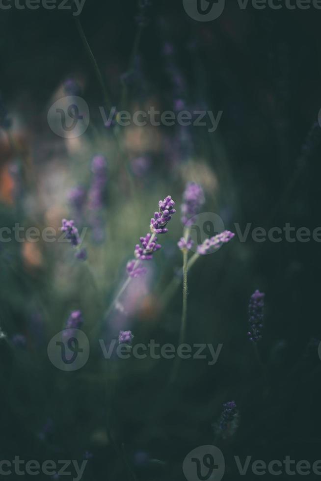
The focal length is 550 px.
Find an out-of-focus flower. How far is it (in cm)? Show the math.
Pixel: (255, 315)
Endpoints: (254, 341), (257, 290)
Size in the image = sqrt((257 - 254)^2 + (341 - 290)^2) = 51 px
Real size ≈ 2.4 cm
Depth = focal length * real size / size in the image = 550 * 2.4 / 51 = 25.9 cm
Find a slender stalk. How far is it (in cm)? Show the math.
Pixel: (183, 308)
Endpoints: (173, 382), (188, 228)
Size in the image = sqrt((188 - 173)^2 + (382 - 228)^2) = 155 px
Real size ≈ 7.7 cm
Depth = focal length * real size / size in the image = 550 * 7.7 / 155 = 27.3 cm
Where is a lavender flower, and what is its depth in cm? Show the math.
Pixel: (97, 196)
Endpoints: (96, 241), (99, 155)
Size in the image = sqrt((99 - 96)^2 + (241 - 155)^2) = 86 px
Real size ≈ 5.7 cm
Depth = focal length * real size / size in the image = 550 * 5.7 / 86 = 36.5 cm
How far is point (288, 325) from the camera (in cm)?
36.8
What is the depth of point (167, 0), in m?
0.424
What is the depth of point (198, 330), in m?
0.375
